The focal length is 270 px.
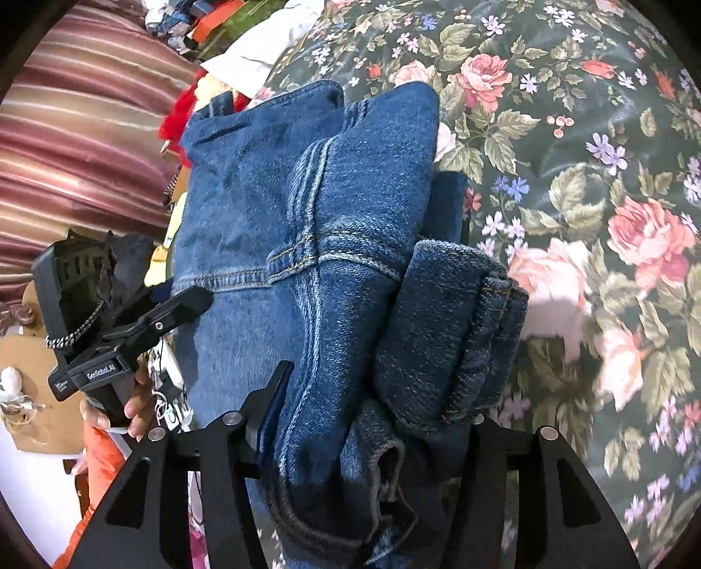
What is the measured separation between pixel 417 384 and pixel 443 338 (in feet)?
0.048

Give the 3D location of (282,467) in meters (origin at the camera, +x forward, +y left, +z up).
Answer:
(0.070, 0.022, -0.054)

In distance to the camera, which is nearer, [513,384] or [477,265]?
[477,265]

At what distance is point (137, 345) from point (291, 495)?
12.8 centimetres

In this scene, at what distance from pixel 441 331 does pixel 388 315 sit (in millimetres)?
19

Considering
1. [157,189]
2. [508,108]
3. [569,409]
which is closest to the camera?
[569,409]

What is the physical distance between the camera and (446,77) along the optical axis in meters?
0.146

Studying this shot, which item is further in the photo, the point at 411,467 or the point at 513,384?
the point at 513,384

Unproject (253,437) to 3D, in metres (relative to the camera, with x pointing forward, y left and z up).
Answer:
(0.072, 0.031, -0.045)

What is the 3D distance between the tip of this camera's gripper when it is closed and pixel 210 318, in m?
0.098

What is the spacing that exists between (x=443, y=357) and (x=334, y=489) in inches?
2.24

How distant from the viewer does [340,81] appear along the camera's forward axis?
20.8 cm

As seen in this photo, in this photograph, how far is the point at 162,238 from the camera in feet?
4.346

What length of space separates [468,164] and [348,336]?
13.6cm

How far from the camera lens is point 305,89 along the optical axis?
183 mm

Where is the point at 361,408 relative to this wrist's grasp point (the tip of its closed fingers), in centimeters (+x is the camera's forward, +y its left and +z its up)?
(-4.8, -0.2, 0.0)

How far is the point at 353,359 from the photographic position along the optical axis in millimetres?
79

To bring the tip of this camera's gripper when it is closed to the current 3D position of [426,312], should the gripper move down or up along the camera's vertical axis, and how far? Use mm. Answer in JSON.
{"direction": "up", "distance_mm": 32}

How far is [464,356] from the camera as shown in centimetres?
6.6

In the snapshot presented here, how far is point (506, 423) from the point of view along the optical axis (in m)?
0.109

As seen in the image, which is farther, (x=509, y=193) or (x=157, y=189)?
(x=157, y=189)

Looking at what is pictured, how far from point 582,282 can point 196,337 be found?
226 mm

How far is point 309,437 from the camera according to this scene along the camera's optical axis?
0.243 feet

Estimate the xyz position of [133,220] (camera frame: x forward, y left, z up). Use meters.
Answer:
(1.138, 1.278, 0.435)

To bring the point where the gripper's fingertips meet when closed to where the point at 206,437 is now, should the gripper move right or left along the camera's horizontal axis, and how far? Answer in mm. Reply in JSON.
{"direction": "left", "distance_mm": 46}

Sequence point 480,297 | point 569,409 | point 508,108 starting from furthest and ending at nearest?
1. point 508,108
2. point 569,409
3. point 480,297

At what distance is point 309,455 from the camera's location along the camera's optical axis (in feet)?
0.239
